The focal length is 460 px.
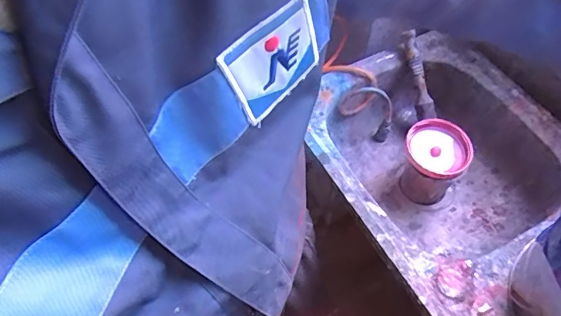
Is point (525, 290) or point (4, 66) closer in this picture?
point (4, 66)

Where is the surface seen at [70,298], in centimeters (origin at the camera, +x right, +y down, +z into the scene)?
(-10.3, 6.8, 22.6)

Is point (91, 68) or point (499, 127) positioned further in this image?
point (499, 127)

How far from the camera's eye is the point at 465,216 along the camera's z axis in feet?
2.628

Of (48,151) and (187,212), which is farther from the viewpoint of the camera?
(187,212)

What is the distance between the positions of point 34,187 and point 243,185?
0.433 ft

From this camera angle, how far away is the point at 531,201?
0.810 meters

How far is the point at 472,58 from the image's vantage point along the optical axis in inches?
33.67

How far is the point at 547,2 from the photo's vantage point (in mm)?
335

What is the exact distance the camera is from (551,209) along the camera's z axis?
0.727m

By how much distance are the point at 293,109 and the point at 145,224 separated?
12.4 cm

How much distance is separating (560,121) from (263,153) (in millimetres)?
648

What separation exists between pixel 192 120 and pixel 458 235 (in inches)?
25.31

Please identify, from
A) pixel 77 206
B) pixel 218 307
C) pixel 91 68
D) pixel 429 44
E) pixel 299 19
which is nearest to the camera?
pixel 91 68

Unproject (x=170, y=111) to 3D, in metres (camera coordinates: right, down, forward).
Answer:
(-0.061, -0.026, 0.257)

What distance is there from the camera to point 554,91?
78.9 cm

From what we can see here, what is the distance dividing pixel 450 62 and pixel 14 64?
808 millimetres

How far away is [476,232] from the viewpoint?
786mm

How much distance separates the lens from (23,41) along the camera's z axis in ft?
0.595

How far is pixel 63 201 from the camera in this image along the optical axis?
218 millimetres

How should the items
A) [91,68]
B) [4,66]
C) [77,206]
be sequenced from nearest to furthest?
[4,66] → [91,68] → [77,206]

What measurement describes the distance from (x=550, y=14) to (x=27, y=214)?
14.13 inches

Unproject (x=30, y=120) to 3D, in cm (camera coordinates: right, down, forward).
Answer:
(-10.6, -1.6, 19.7)
